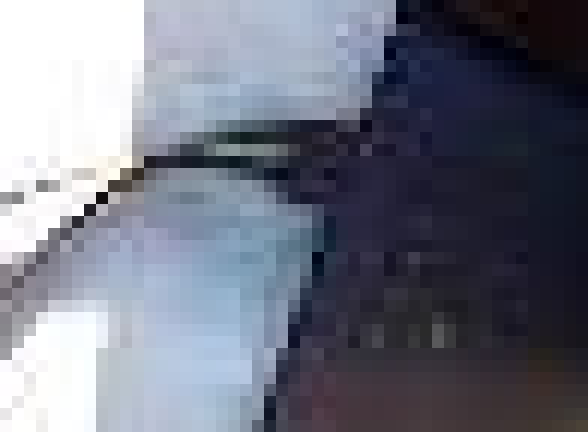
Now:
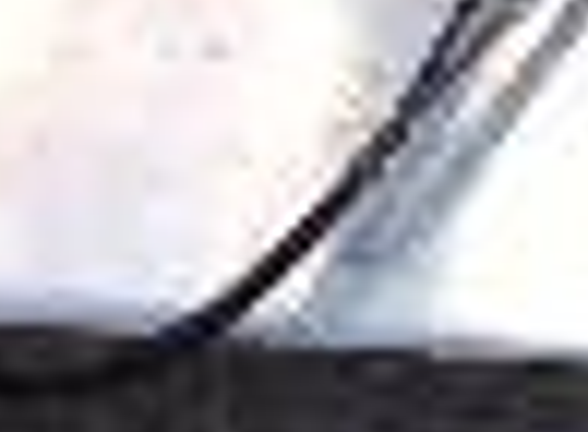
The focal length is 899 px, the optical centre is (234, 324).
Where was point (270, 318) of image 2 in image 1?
out of view
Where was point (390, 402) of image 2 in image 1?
out of view
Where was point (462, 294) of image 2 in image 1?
out of view
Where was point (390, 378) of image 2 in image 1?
out of view
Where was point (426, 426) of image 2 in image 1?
out of view
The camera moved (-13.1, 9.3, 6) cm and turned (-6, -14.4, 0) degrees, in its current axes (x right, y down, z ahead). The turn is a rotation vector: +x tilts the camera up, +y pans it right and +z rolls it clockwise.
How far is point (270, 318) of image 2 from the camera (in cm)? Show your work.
Match in image 1: out of view, so can't triangulate
Depth by eye ≈ 31.7 cm
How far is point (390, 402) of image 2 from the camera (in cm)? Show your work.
Match in image 1: out of view, so can't triangulate
Depth by eye ≈ 101.7 cm
